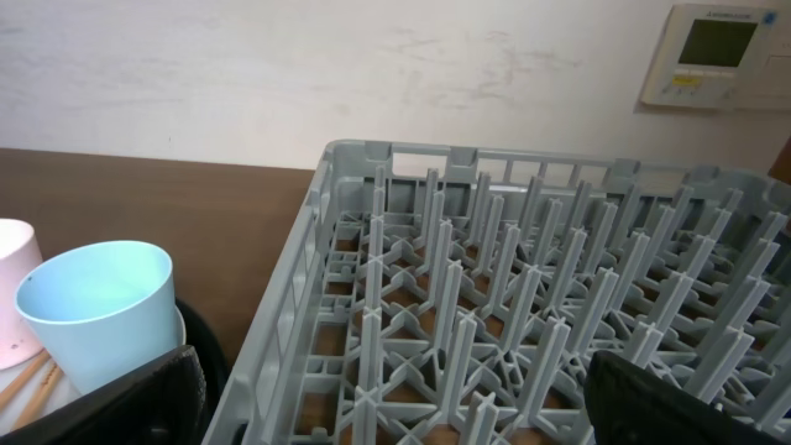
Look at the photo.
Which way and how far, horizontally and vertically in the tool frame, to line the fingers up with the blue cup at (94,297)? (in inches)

Left 8 inches, down 3 inches

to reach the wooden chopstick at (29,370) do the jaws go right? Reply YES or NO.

NO

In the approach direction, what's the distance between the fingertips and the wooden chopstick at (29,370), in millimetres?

129 millimetres

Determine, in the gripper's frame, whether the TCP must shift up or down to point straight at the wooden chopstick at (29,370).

Down

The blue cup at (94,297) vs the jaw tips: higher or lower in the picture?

Higher

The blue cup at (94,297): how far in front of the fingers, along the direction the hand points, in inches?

6 inches

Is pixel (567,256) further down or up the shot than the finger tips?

Up

